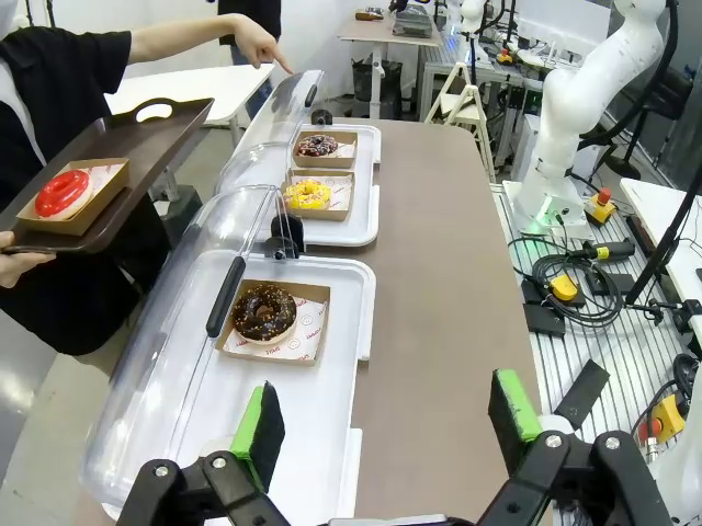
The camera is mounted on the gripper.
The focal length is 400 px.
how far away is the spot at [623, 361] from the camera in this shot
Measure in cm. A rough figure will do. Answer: 72 centimetres
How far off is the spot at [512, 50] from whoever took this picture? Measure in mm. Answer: 2087 millimetres
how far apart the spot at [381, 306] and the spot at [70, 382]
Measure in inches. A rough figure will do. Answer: 58 inches
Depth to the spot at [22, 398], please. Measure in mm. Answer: 1243 millimetres
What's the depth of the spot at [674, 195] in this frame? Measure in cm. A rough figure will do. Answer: 101 centimetres
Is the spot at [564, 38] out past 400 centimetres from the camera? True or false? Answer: false
